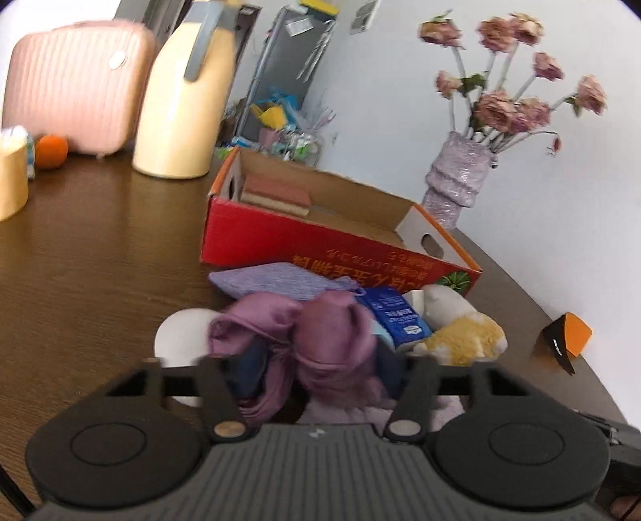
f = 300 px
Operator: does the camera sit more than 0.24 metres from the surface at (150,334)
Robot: Nope.
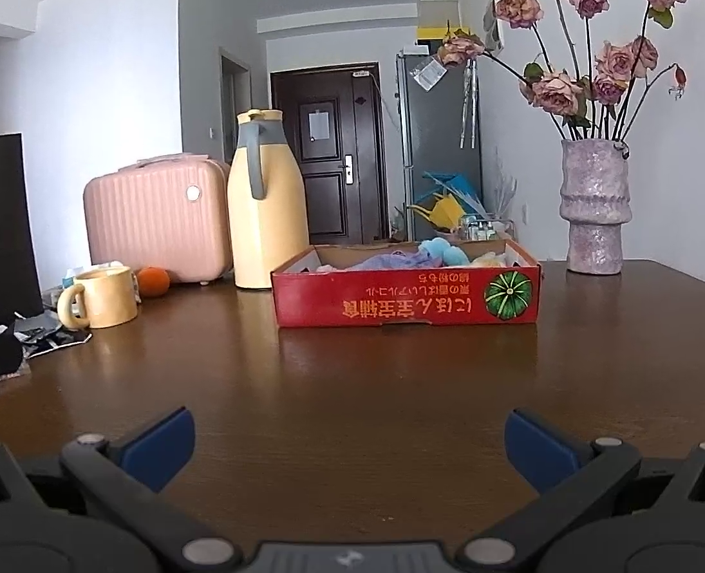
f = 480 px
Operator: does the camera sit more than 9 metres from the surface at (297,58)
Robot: Nope.
